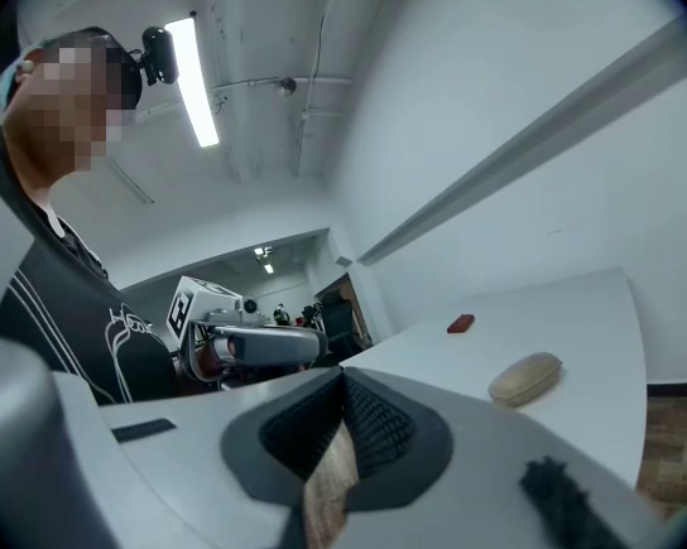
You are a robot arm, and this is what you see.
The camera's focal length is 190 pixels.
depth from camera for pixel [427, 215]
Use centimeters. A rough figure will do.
140 centimeters
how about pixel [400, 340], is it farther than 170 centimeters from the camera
no
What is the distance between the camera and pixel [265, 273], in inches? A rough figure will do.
193 inches
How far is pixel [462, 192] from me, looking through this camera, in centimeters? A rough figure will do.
106 centimeters
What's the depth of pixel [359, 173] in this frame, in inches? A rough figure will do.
73 inches
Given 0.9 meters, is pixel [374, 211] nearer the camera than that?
no
